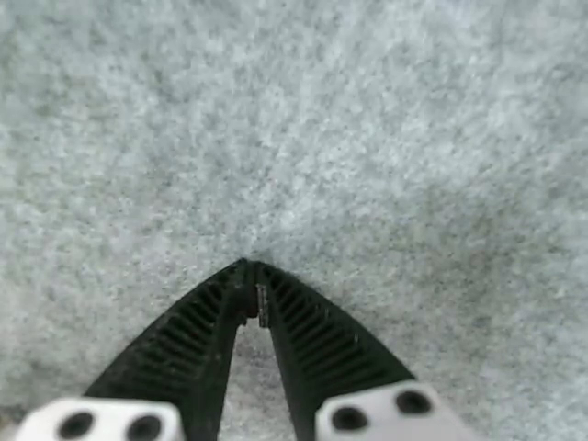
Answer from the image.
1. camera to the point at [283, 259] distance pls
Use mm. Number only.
120
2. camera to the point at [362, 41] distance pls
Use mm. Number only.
95
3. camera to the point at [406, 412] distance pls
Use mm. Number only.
76
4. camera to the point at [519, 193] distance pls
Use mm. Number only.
113
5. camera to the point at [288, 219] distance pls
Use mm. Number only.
115
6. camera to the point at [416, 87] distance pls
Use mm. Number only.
101
